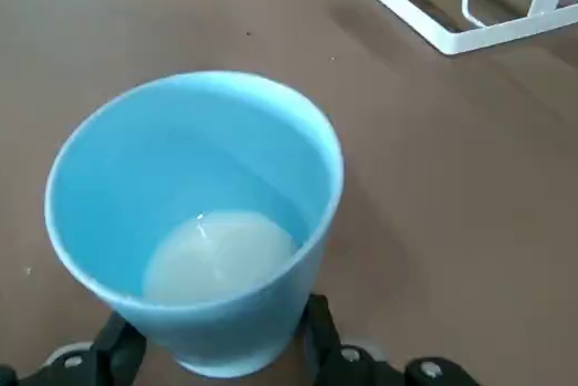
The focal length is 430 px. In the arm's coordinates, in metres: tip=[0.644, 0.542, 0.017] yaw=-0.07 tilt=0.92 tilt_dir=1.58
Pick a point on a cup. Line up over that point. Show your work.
Cup: pixel (199, 214)
Going straight down, the gripper lands at: (226, 310)
Gap right in the picture ~ -0.009 m
Gap up in the picture ~ 0.031 m
Picture right, in the arm's axes = (cos(yaw), sin(yaw)) = (cos(-0.07), sin(-0.07)) = (0.998, -0.070)
Picture up, in the arm's axes = (-sin(yaw), cos(yaw)) = (0.070, 0.998)
Move = gap right * picture right + gap up * picture up = -0.009 * (0.998, -0.070) + 0.031 * (0.070, 0.998) = (-0.007, 0.032) m
Goal = tip + move = (0.644, 0.542) + (-0.007, 0.032) = (0.637, 0.574) m
Length of the move = sqrt((-0.007)**2 + 0.032**2) = 0.033 m
Lined up to begin with (within 0.02 m)? 0.033 >= 0.02, so no
